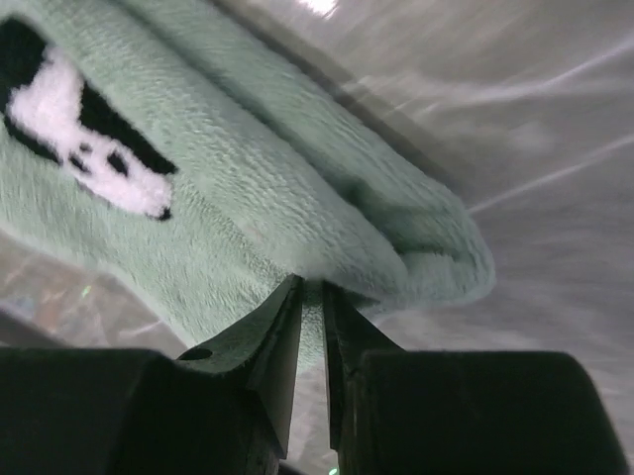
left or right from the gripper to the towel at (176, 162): Left.
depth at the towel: 5 inches.
